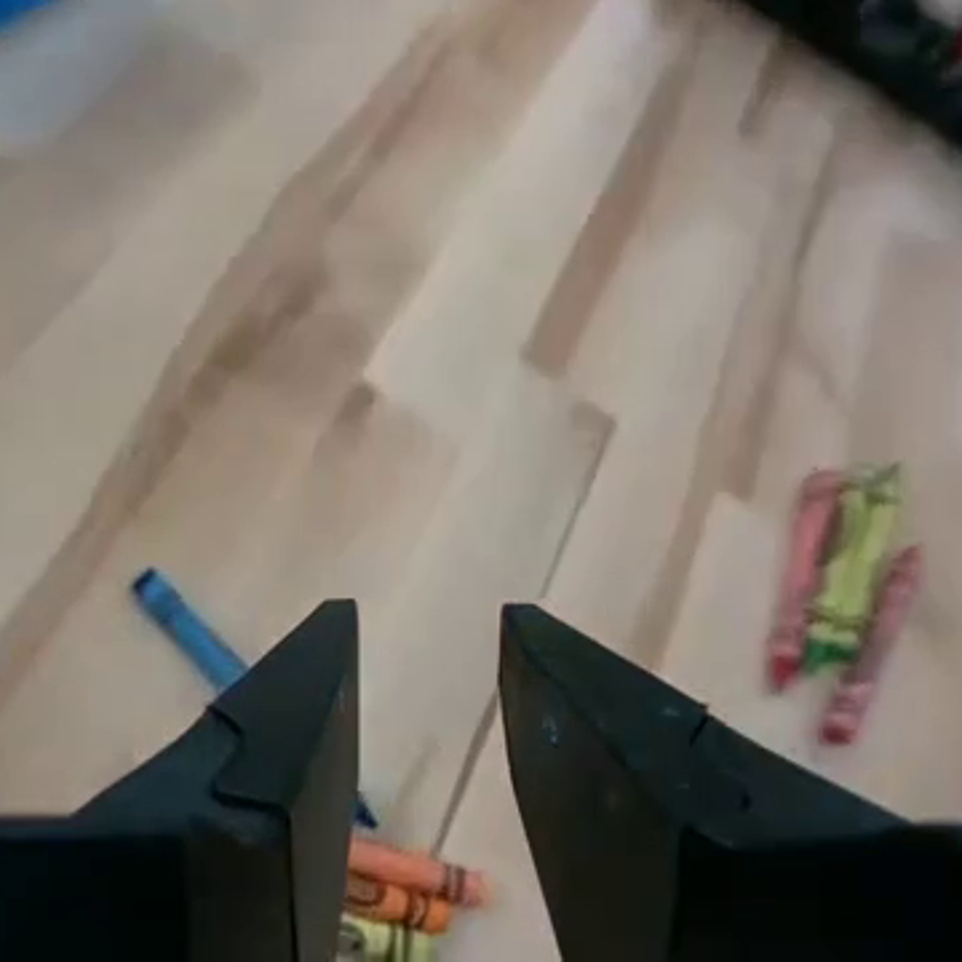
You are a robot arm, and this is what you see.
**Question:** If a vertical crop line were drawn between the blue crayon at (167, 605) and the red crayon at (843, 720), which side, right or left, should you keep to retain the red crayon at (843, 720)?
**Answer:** Right

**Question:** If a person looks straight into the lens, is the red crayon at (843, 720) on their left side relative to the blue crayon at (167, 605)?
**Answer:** Yes

